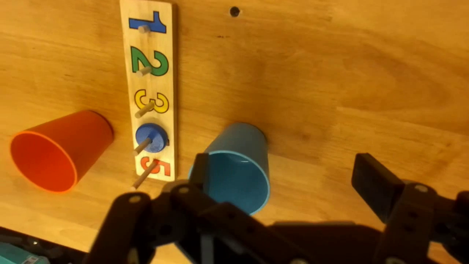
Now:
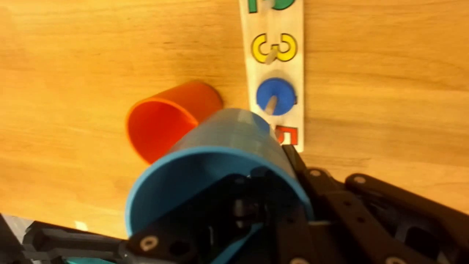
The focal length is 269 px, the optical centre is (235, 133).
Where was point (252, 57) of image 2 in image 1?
[135, 104]
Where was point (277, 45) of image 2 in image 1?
[154, 100]
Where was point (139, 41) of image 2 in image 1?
[42, 68]
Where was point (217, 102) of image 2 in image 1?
[109, 131]
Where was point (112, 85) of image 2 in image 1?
[15, 98]
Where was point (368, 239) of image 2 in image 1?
on the gripper
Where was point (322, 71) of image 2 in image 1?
[190, 124]
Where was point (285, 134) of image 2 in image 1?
[161, 166]
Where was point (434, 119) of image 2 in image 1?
hidden
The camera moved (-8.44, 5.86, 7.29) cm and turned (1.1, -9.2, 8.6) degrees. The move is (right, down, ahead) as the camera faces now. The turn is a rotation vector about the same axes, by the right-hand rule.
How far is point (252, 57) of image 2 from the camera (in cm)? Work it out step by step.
In image 1: (135, 104)
Lens distortion: small
Corrected for the turn = (135, 104) rotated by (-1.1, 9.2, -8.6) degrees = (179, 122)
Shift in x = 179 - 252 = -73 px
Pixels from centre = 179 - 235 = -56 px
Depth = (focal length * move right - pixels from centre * move ahead) / shift = (269 * (-8.44) - (-56) * 7.29) / (-73) = (-2270.36 - (-408.24)) / (-73) = -1862.12 / (-73) = 25.5 cm
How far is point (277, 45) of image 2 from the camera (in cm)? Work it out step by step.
In image 1: (154, 100)
Lens distortion: small
Corrected for the turn = (154, 100) rotated by (-1.1, 9.2, -8.6) degrees = (196, 115)
Shift in x = 196 - 277 = -81 px
Pixels from centre = 196 - 235 = -39 px
Depth = (focal length * move right - pixels from centre * move ahead) / shift = (269 * (-8.44) - (-39) * 7.29) / (-81) = (-2270.36 - (-284.31)) / (-81) = -1986.05 / (-81) = 24.5 cm
